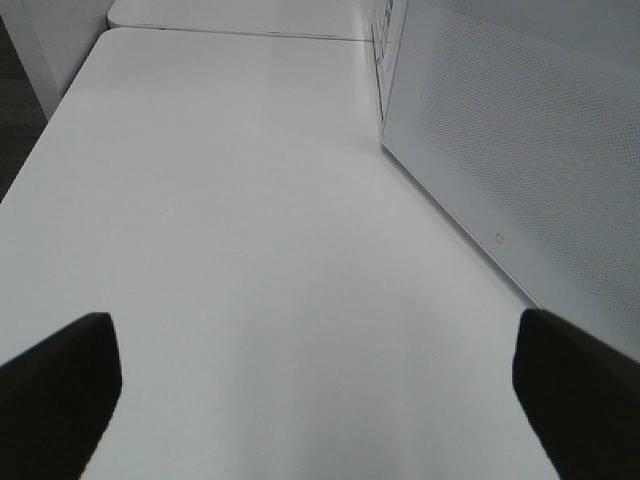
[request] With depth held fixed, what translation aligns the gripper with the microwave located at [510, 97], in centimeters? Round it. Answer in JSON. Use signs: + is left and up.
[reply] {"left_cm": -14, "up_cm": 3}
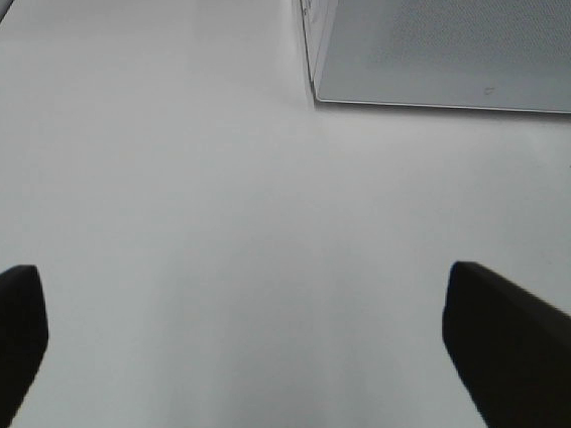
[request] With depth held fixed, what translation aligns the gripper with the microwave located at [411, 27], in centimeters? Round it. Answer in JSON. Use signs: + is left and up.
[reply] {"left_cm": -15, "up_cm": 3}
